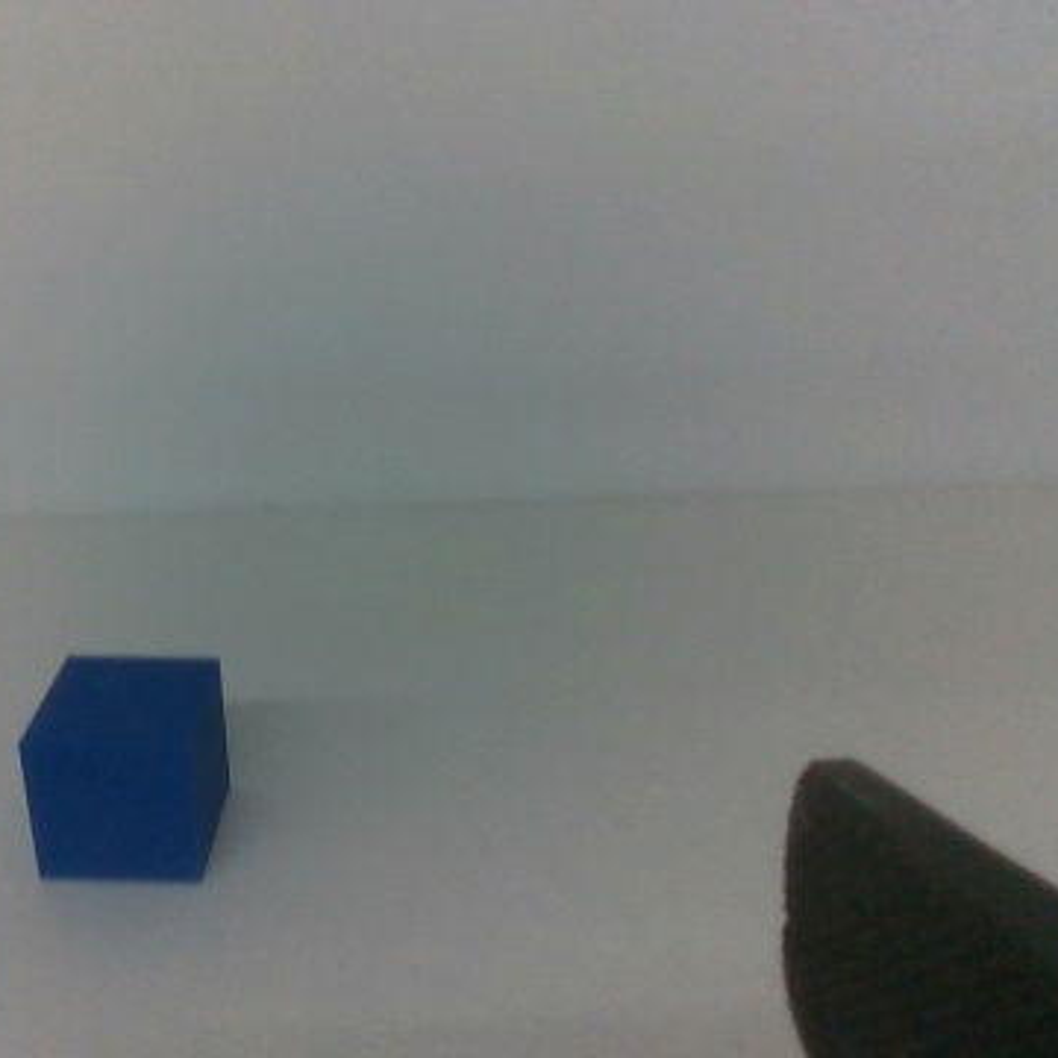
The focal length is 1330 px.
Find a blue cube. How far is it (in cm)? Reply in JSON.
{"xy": [121, 768], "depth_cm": 38.7}
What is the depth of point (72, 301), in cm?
59.9
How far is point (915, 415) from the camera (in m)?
0.624
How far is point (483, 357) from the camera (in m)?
0.611
